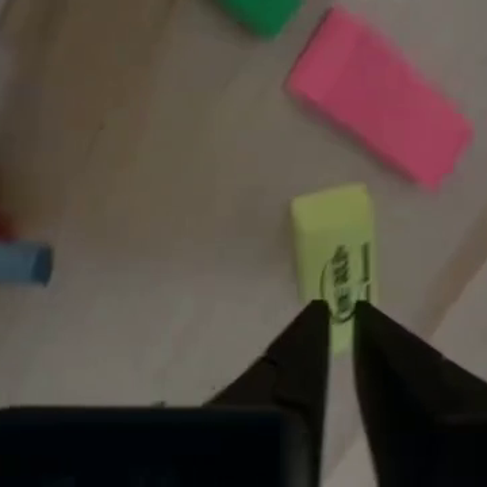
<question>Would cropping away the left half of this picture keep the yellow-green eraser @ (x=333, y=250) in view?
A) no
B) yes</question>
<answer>B)</answer>
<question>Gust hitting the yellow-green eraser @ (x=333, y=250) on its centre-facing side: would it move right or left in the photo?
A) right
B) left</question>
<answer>A)</answer>
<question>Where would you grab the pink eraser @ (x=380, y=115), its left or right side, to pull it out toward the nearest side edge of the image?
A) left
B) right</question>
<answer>B)</answer>
